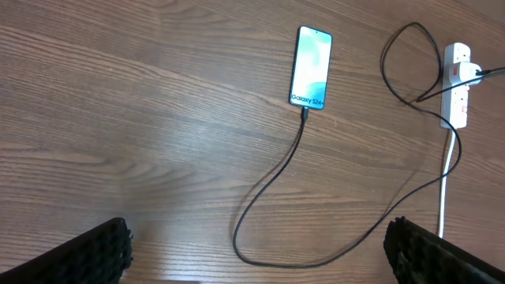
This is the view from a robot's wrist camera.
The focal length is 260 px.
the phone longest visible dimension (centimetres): 15.5
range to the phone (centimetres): 50.2
